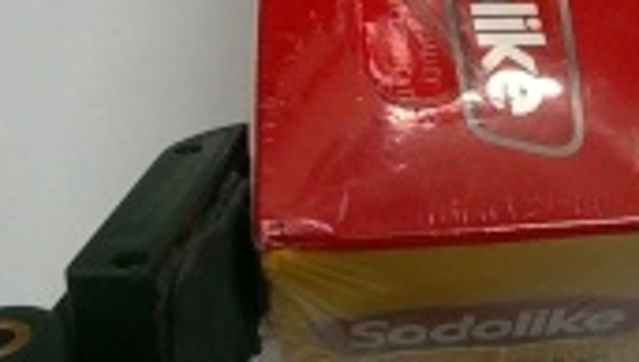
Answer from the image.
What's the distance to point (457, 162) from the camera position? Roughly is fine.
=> 8 cm.
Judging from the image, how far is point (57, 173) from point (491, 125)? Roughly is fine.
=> 10 cm.
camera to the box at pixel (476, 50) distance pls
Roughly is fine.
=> 8 cm.
